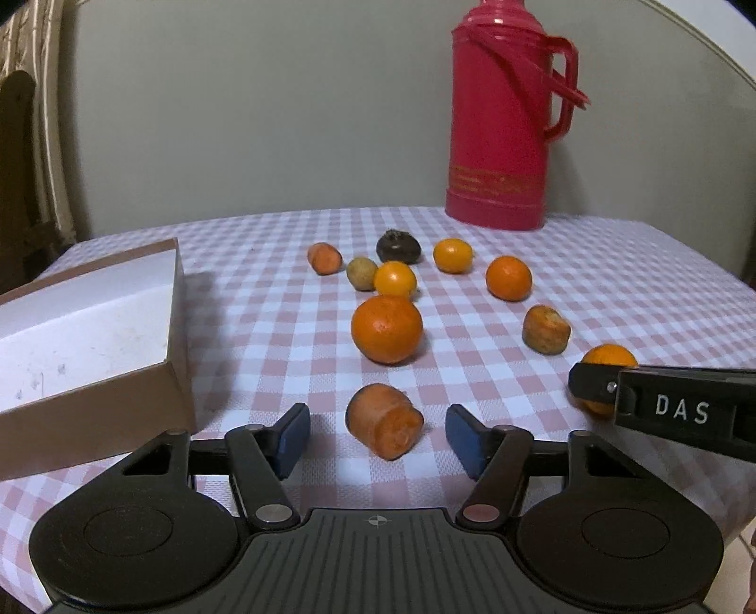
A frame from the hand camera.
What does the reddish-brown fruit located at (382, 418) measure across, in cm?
3.5 cm
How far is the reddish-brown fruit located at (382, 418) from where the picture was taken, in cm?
13.8 cm
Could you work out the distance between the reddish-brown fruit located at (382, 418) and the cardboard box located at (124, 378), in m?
0.113 m
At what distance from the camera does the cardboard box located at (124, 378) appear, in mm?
123 mm
